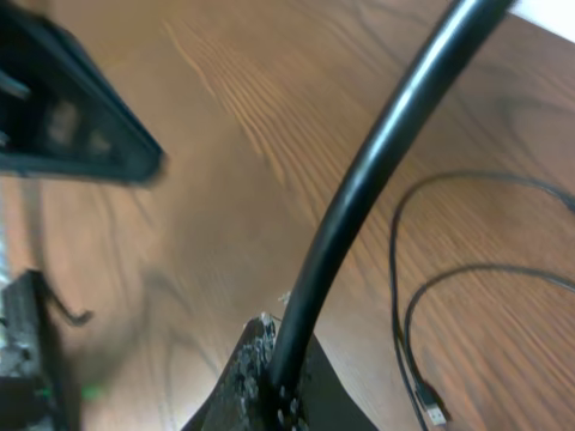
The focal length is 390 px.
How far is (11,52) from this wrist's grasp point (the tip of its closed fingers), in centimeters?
14.3

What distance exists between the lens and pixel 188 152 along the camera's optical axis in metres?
0.584

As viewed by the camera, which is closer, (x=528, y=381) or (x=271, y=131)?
(x=528, y=381)

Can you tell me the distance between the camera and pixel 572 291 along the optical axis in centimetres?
34.7

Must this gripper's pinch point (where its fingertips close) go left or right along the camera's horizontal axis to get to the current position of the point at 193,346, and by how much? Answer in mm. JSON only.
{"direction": "left", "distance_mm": 106}

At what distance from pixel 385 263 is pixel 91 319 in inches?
15.61

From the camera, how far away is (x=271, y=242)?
18.52 inches

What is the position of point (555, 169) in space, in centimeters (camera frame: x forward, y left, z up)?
(39.3, -26.4, 4.6)

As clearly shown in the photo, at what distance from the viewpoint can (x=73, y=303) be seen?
54.2cm

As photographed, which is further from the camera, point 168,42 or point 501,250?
point 168,42

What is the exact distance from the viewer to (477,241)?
39.1 cm

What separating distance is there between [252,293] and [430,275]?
0.640ft

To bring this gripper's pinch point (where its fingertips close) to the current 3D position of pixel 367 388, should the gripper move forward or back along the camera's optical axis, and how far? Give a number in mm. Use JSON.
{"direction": "forward", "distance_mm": 275}

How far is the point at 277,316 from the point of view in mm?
429

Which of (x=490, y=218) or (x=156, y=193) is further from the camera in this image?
(x=156, y=193)

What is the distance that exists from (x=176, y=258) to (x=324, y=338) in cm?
22.5

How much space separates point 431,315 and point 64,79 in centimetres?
35.4

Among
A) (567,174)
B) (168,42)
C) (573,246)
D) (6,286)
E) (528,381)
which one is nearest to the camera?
(528,381)

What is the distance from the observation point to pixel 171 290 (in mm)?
493

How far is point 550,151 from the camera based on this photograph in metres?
0.402

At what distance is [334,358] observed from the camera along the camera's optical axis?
391 mm

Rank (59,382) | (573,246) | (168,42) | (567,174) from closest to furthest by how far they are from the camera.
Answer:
(573,246) < (567,174) < (59,382) < (168,42)

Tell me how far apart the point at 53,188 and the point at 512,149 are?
701 mm

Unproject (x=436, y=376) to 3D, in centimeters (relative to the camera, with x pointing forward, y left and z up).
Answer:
(35.6, -13.4, -14.5)

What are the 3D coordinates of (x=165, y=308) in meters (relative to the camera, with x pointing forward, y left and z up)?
(0.485, 0.154, -0.117)

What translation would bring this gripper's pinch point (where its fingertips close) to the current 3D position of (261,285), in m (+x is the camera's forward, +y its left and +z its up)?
(0.357, 0.026, -0.047)

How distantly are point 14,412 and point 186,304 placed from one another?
0.714ft
